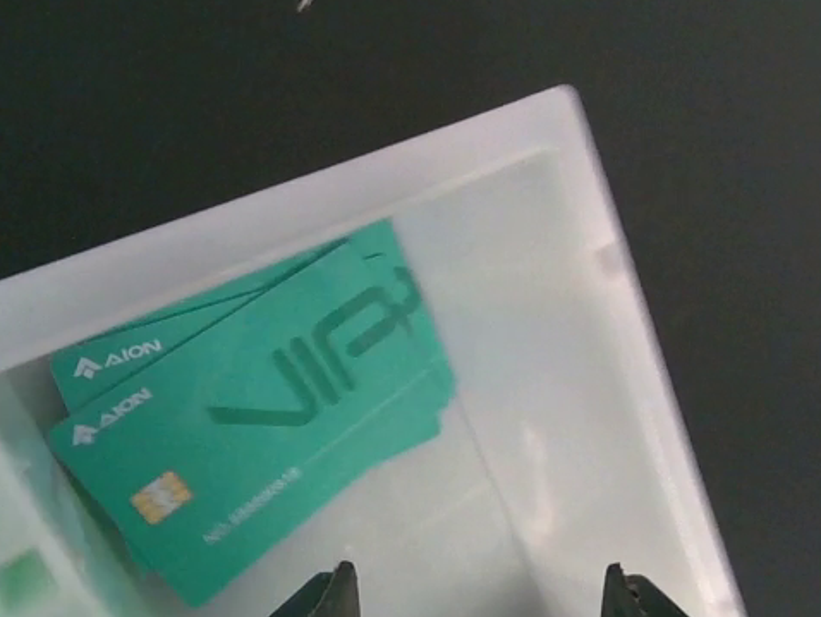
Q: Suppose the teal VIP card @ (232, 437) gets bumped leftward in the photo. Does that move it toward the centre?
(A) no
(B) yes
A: A
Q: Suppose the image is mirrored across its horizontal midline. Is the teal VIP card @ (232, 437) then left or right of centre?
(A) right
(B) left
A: B
